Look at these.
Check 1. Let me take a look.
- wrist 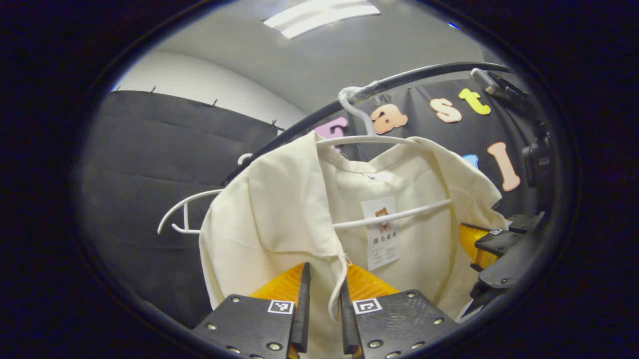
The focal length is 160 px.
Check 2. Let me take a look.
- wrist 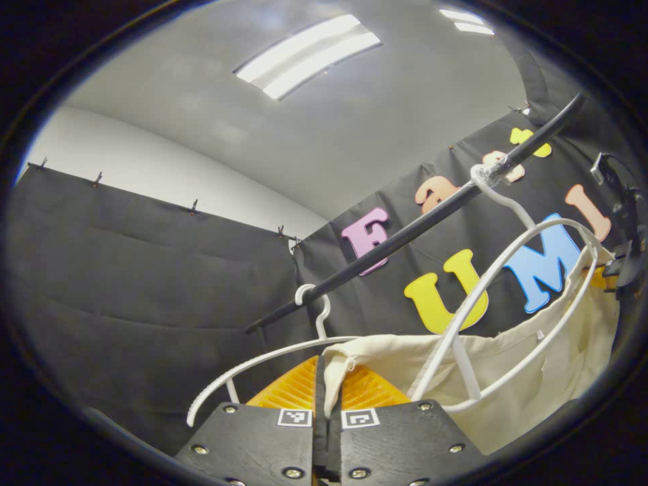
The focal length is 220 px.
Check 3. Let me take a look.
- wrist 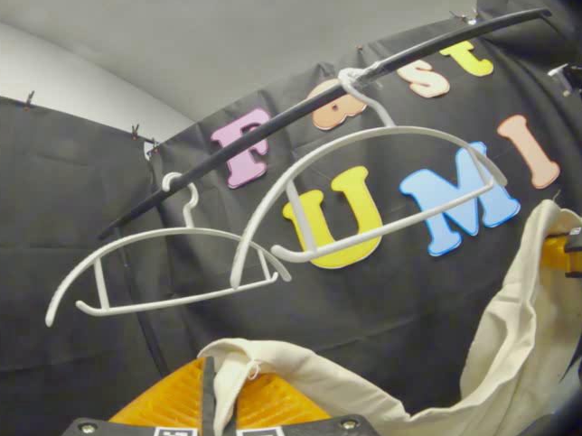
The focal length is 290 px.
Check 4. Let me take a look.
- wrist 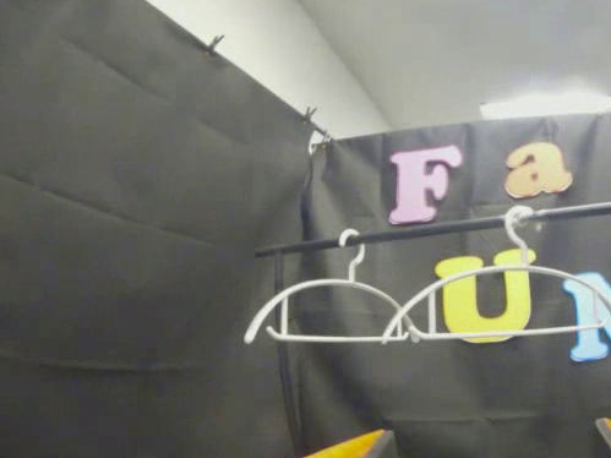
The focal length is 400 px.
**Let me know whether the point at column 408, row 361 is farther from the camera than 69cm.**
yep

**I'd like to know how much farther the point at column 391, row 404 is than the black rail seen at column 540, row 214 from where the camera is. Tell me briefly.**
58.5cm farther.

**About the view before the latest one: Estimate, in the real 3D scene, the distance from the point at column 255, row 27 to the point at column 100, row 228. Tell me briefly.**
Straight line: 198.5cm.

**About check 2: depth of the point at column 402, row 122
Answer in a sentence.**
It's 174.0cm away.

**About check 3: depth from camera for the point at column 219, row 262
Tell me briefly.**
99.6cm or so.

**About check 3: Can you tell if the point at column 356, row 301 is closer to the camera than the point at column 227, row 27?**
yep

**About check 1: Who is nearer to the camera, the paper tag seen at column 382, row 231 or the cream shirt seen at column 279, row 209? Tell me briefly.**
The cream shirt.

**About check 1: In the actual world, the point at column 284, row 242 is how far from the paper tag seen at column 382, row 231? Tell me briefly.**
About 10.9cm.

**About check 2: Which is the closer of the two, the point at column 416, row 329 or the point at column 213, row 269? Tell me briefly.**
Should be the point at column 416, row 329.

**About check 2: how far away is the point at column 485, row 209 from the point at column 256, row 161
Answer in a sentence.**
That's roughly 192.6cm.

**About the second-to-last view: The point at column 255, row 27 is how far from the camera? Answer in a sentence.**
The point at column 255, row 27 sits about 176.0cm away.

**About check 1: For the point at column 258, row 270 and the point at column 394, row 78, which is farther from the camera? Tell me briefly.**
The point at column 394, row 78.

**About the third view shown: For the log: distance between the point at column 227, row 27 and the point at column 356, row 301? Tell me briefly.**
approx 213.9cm

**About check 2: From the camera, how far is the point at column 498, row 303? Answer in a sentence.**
That's 53.6cm.

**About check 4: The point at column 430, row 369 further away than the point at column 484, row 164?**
nope

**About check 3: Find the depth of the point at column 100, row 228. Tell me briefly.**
86.7cm from the camera.

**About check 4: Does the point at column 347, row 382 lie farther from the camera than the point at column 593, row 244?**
yep

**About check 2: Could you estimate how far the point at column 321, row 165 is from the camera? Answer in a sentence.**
That's 210.8cm.

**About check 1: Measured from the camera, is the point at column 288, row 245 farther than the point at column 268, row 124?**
nope

